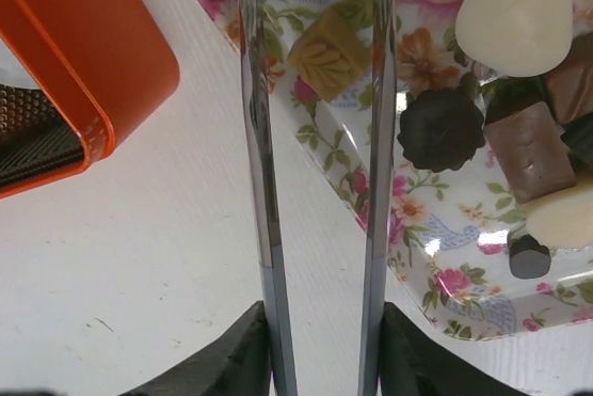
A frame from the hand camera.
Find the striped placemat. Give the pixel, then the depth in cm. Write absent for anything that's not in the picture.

absent

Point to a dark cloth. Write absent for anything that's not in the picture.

absent

At which pixel can you see a tan cube, and how far away, in cm? Write absent for anything that's not in the picture.

(331,52), 14.9 cm

